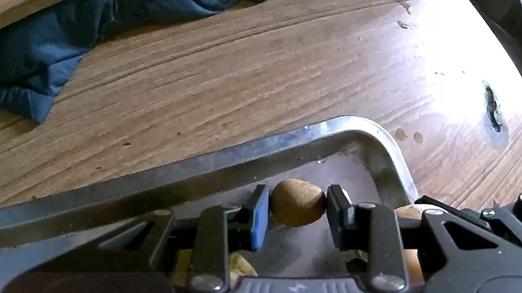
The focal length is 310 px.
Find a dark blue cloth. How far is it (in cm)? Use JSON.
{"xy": [43, 42], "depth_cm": 13.3}
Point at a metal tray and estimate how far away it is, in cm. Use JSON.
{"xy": [351, 153], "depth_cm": 20.7}
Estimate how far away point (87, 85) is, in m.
0.166
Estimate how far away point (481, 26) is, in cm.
33.9
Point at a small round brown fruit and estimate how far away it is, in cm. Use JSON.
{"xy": [298, 202], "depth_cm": 14.1}
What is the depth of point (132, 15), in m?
0.177
